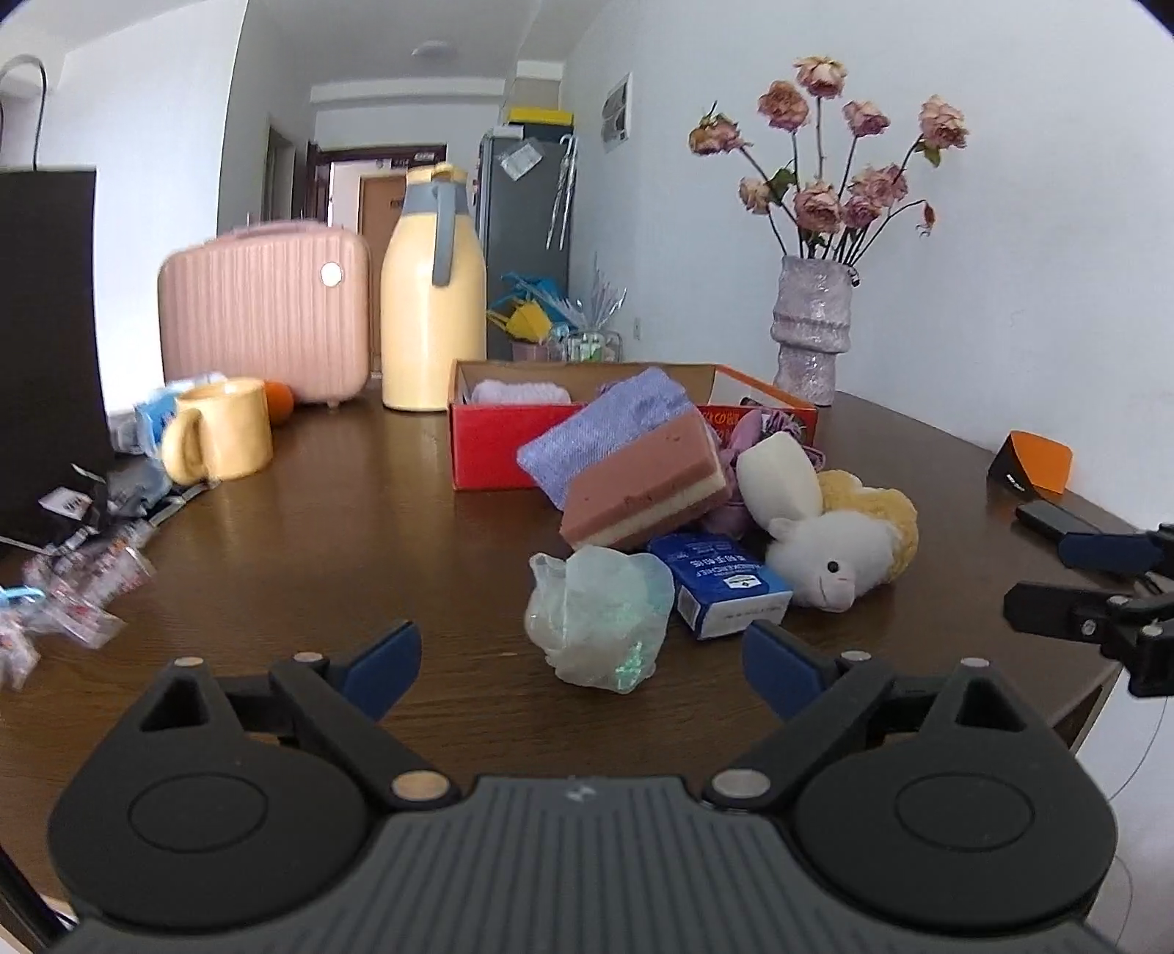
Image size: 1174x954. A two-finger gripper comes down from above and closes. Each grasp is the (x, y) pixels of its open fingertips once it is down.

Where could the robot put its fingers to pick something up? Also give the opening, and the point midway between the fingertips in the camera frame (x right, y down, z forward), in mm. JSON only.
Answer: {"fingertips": [[504, 619], [691, 634]], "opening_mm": 83, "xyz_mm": [6, 61, 236]}

